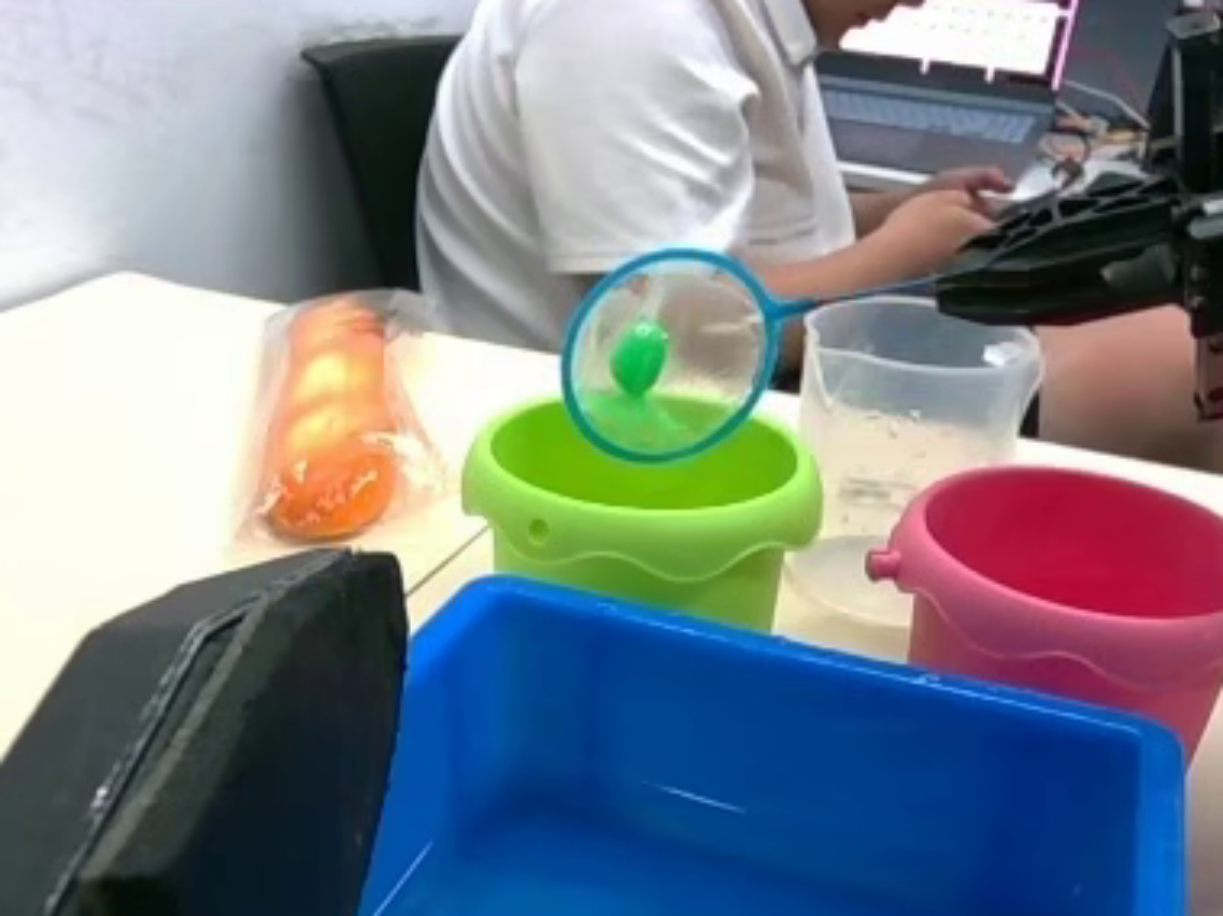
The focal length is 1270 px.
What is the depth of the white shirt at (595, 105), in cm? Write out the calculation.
Actual size: about 31.5 cm
Opposite edges: (424, 167), (813, 28)
Size in the image = sqrt((813 - 424)^2 + (167 - 28)^2) = 413 px
Depth = focal length * actual size / size in the image = 1270 * 31.5 / 413 = 96.9 cm
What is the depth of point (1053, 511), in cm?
37.4
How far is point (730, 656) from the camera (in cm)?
32.3
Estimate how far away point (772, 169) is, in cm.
100.8
